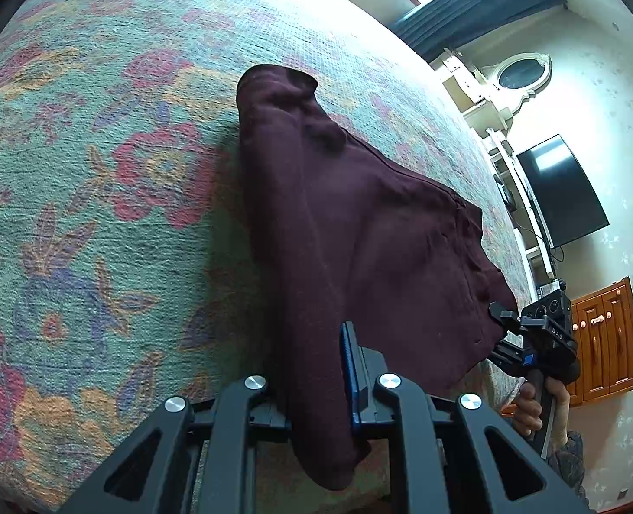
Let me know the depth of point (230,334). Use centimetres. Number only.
11.1
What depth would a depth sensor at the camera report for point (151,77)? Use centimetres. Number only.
12.4
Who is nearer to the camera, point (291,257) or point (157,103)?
point (291,257)
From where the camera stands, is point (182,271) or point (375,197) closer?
point (182,271)
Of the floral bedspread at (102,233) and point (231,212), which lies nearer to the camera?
floral bedspread at (102,233)
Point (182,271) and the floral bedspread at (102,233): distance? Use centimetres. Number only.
4.3
